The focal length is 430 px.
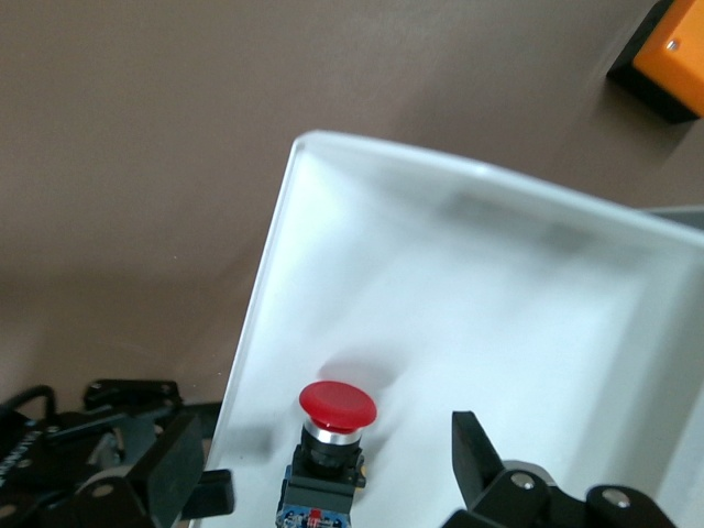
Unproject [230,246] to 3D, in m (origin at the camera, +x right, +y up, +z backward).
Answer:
(-0.107, 0.016, -0.366)

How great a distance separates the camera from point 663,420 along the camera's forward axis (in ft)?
0.684

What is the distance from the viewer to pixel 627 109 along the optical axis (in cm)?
36.0

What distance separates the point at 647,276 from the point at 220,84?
33.0 cm

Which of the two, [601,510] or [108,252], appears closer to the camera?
[601,510]

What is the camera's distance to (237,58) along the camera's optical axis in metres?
0.344

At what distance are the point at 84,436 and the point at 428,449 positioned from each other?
0.211 metres

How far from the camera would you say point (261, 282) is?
0.220 m

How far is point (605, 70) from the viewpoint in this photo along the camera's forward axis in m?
0.356

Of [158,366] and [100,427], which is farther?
[158,366]

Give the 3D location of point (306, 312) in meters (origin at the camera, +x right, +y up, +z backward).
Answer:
(-0.025, -0.025, -0.225)

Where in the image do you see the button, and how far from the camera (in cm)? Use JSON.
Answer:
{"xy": [330, 439], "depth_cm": 20.1}

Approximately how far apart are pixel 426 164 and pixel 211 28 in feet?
0.826

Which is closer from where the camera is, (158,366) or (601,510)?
(601,510)

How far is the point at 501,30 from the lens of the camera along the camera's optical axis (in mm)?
349

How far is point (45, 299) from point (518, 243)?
381 mm

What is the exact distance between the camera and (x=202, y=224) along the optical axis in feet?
1.186

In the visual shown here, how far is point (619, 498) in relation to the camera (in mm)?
94
